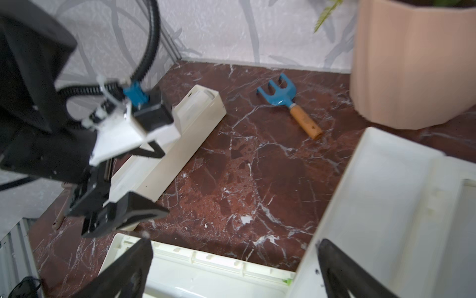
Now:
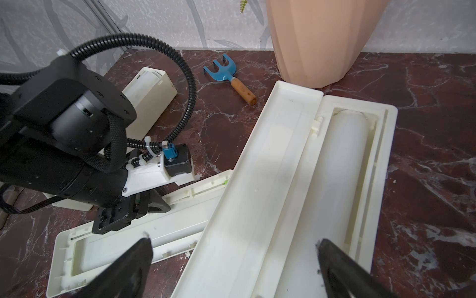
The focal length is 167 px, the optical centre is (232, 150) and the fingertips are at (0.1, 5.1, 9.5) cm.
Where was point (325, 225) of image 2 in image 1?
out of view
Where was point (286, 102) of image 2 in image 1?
[380, 157]
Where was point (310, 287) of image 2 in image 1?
out of view
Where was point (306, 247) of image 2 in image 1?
out of view
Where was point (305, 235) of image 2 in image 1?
out of view
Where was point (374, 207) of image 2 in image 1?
out of view
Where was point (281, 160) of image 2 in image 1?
[377, 245]
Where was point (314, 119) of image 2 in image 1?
[429, 192]
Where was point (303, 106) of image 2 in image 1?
[406, 166]
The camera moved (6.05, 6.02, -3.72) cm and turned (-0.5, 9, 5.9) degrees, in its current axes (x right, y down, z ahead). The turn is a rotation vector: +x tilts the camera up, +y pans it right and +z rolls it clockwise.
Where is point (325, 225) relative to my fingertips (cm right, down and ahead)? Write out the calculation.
Same point in image 1: out of view, so can't triangulate
Depth ≈ 19.4 cm
Right of the camera ≈ 10.9 cm
Down from the camera ≈ 8.2 cm
Offset = (right, down, depth) - fingertips = (10.9, 8.2, 19.4) - (0.1, 5.1, 9.5) = (10.8, 3.1, 9.9) cm
Between the fingers? no
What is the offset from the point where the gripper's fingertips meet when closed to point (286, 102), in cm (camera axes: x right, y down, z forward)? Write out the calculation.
Same point in image 1: (380, 157)
Lens distortion: small
Without the rotation = (380, 157) rotated by (0.5, -9, -5.9) degrees = (338, 143)
Shift in x = 338 - 286 = 52 px
Pixels from centre = 338 - 232 = 106 px
Depth = (focal length × move right - pixels from centre × move ahead) / shift = (167 × 6.05 - 106 × (-3.72)) / 52 = (1010.35 - (-394.32)) / 52 = 1404.67 / 52 = 27.0 cm
Right of the camera ≈ 8.7 cm
Down from the camera ≈ -7.1 cm
Offset = (right, down, depth) - fingertips = (8.7, -7.1, 27.0) - (0.1, 5.1, 9.5) = (8.6, -12.2, 17.5) cm
Between the fingers? no
